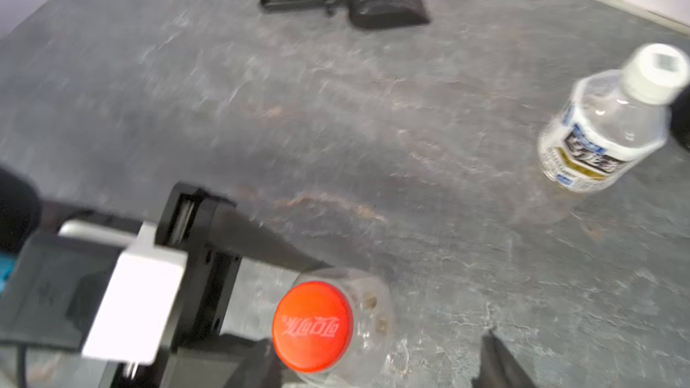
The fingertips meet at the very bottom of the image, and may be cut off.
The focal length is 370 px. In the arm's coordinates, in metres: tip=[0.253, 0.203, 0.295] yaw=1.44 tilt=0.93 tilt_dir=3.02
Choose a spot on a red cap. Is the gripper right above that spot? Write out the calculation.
Red cap: pixel (314, 320)
Where the gripper would land: (381, 356)
Gap right in the picture ≈ -0.025 m
Gap up in the picture ≈ 0.013 m
Picture right, in the arm's axes = (cos(yaw), sin(yaw)) = (cos(1.44), sin(1.44)) = (0.130, 0.991)
Picture up, in the arm's axes = (-sin(yaw), cos(yaw)) = (-0.991, 0.130)
Move = gap right · picture right + gap up · picture up = -0.025 · (0.130, 0.991) + 0.013 · (-0.991, 0.130) = (-0.016, -0.023) m
New position = tip + move = (0.253, 0.203) + (-0.016, -0.023) = (0.237, 0.180) m
Distance to move = √((-0.016)² + (-0.023)²) = 0.028 m
Lined up (within 0.02 m)? 0.028 ≥ 0.02, so no
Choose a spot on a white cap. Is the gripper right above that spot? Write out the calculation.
White cap: pixel (659, 68)
Where the gripper would land: (381, 356)
Gap right in the picture ≈ 0.162 m
Gap up in the picture ≈ 0.141 m
Picture right, in the arm's axes = (cos(yaw), sin(yaw)) = (cos(1.44), sin(1.44)) = (0.130, 0.991)
Picture up, in the arm's axes = (-sin(yaw), cos(yaw)) = (-0.991, 0.130)
Move = gap right · picture right + gap up · picture up = 0.162 · (0.130, 0.991) + 0.141 · (-0.991, 0.130) = (-0.119, 0.179) m
New position = tip + move = (0.253, 0.203) + (-0.119, 0.179) = (0.134, 0.382) m
Distance to move = √((-0.119)² + 0.179²) = 0.215 m
Lined up (within 0.02 m)? 0.215 ≥ 0.02, so no
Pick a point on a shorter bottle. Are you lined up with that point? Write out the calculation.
Shorter bottle: pixel (611, 125)
Where the gripper would land: (381, 356)
Gap right in the picture ≈ 0.151 m
Gap up in the picture ≈ 0.127 m
Picture right, in the arm's axes = (cos(yaw), sin(yaw)) = (cos(1.44), sin(1.44)) = (0.130, 0.991)
Picture up, in the arm's axes = (-sin(yaw), cos(yaw)) = (-0.991, 0.130)
Move = gap right · picture right + gap up · picture up = 0.151 · (0.130, 0.991) + 0.127 · (-0.991, 0.130) = (-0.106, 0.166) m
New position = tip + move = (0.253, 0.203) + (-0.106, 0.166) = (0.147, 0.369) m
Distance to move = √((-0.106)² + 0.166²) = 0.197 m
Lined up (within 0.02 m)? 0.197 ≥ 0.02, so no
